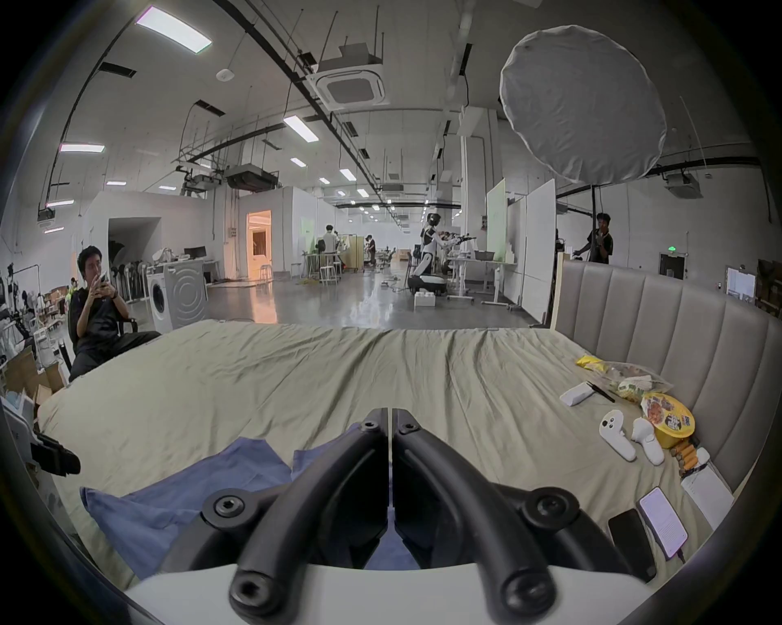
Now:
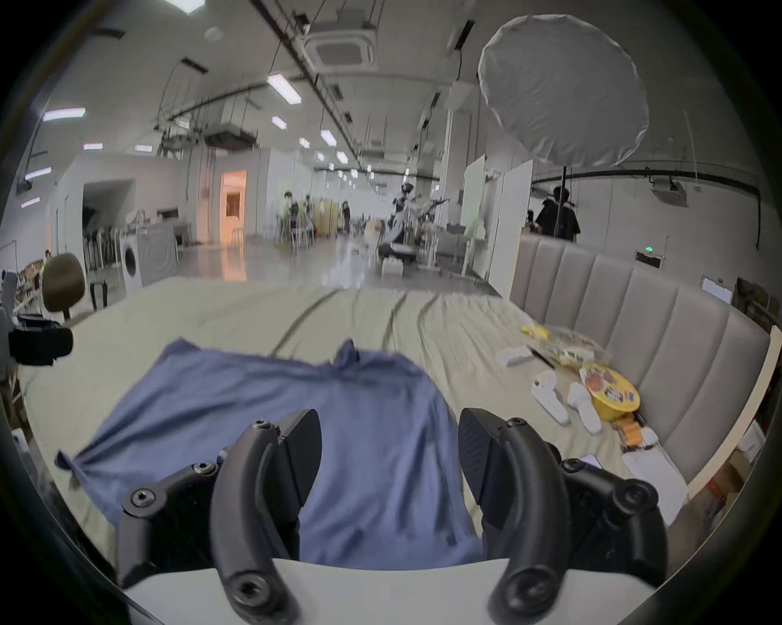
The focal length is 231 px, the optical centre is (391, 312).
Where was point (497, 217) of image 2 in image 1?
[525, 240]
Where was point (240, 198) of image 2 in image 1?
[266, 236]
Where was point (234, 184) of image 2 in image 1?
[260, 223]
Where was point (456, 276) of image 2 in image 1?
[488, 303]
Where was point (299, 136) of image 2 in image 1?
[319, 174]
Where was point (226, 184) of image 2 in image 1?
[252, 223]
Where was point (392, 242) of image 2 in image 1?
[422, 274]
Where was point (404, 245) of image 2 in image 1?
[432, 276]
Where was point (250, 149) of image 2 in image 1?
[272, 189]
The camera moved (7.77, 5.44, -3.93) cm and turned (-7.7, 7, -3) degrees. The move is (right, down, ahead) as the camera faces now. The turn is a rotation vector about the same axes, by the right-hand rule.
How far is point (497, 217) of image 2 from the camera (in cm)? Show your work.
In image 1: (525, 240)
Lens distortion: too large to triangulate
Depth by eye ≈ 306.1 cm
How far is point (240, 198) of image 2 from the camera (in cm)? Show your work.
In image 1: (266, 236)
Lens distortion: too large to triangulate
Depth by eye ≈ 564.8 cm
